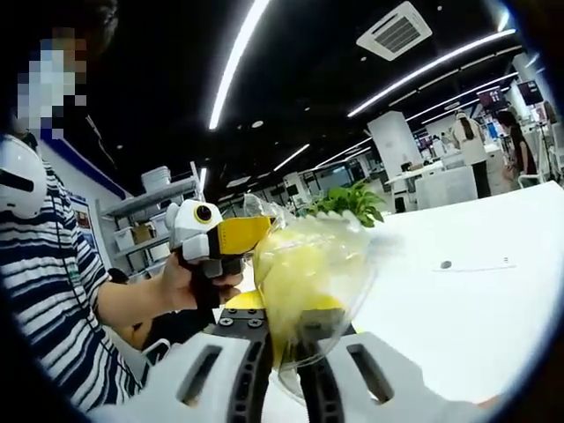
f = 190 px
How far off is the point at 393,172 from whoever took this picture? 4.359m
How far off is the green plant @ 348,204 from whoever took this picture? 0.726m
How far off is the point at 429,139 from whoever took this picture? 3.646m
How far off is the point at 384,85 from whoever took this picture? 2.741m
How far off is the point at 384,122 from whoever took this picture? 4.138m
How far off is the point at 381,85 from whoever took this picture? 2.741m
